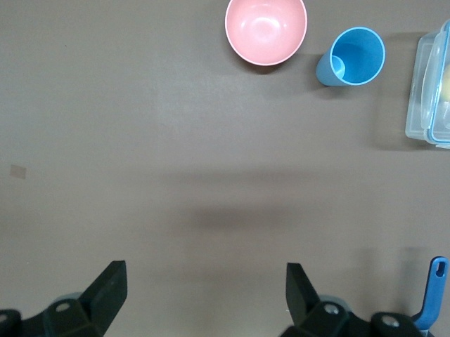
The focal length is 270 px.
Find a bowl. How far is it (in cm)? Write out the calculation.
Position in the image: (266, 29)
Edge pixels: (226, 32), (305, 32)
Size in the image = 305 − 226 = 79 px
Real size ≈ 13.3 cm
Distance = focal length × real size / size in the image = 270 × 13.3 / 79 = 45.5 cm
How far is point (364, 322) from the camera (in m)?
0.104
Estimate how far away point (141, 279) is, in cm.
57.3
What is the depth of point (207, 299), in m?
0.582
